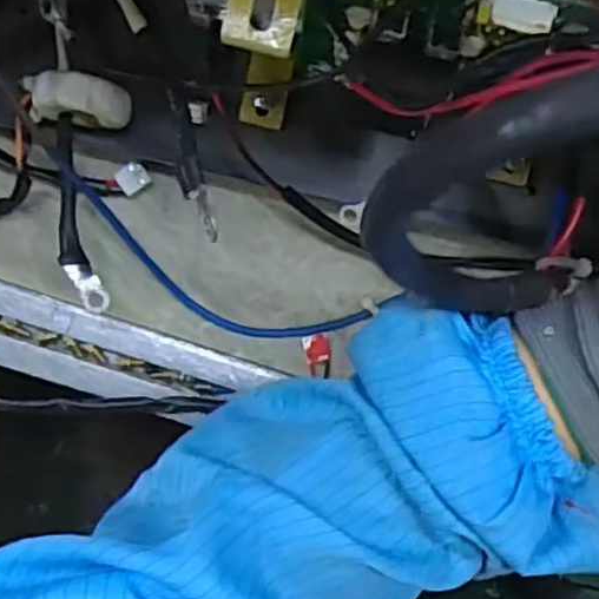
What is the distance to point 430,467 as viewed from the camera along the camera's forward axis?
0.252 meters

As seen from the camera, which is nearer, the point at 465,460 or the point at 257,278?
the point at 465,460

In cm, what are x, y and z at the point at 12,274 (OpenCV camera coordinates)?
(-14.4, -1.3, 42.0)

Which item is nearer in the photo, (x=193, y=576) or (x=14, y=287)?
(x=193, y=576)

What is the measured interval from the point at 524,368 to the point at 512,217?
0.533 feet

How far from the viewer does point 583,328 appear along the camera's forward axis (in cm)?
26.5

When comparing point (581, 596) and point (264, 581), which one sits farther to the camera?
point (581, 596)

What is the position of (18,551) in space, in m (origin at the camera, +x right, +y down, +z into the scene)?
(-0.087, 0.078, 0.257)

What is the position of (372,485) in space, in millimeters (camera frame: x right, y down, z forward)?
(25, 63, 271)

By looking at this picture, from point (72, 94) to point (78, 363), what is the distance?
13.9 cm

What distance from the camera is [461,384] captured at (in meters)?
0.257

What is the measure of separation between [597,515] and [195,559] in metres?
0.137

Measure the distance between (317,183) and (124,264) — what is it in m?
0.106

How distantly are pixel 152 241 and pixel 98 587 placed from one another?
204 mm

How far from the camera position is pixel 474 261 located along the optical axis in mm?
421

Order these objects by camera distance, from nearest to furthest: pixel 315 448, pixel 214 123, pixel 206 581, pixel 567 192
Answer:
pixel 206 581
pixel 315 448
pixel 567 192
pixel 214 123

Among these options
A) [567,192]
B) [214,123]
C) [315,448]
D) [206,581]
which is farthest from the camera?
[214,123]

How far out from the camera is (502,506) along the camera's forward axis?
247 millimetres

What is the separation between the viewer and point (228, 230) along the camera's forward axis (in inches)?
16.48

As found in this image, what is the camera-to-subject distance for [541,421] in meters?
0.262

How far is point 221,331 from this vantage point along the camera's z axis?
42.8 centimetres

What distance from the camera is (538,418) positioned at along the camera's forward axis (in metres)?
0.262

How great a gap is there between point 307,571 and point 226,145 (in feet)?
0.719
